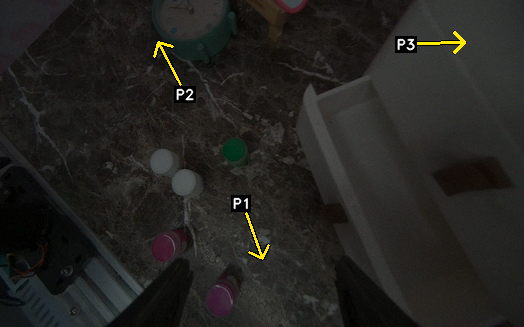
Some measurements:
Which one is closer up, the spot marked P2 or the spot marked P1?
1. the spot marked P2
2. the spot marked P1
2
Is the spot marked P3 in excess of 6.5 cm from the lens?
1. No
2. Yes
2
